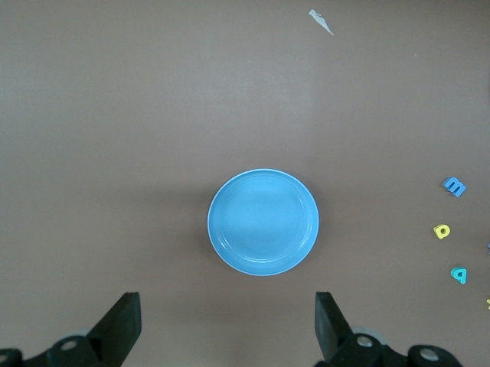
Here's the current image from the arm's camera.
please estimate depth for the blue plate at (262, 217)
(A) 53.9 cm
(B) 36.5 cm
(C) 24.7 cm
A
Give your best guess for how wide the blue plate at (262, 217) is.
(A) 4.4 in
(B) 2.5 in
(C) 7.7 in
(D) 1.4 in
C
